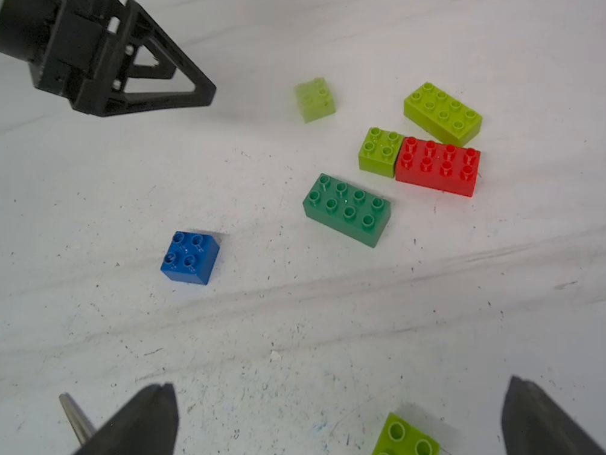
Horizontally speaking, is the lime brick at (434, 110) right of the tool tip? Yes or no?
yes

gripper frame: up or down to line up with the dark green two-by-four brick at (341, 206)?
down

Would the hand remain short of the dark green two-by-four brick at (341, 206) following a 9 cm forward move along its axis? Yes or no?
yes

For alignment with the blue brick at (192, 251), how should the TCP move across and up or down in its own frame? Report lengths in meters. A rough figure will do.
left by 0.11 m and down by 0.10 m

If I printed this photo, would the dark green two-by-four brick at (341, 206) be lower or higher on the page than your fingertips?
higher

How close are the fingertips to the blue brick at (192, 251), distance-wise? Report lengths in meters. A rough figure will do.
around 0.25 m

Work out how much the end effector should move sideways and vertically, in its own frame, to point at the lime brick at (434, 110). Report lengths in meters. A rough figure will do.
right by 0.08 m and down by 0.03 m

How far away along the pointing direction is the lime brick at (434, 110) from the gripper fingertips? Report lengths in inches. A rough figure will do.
around 11 in

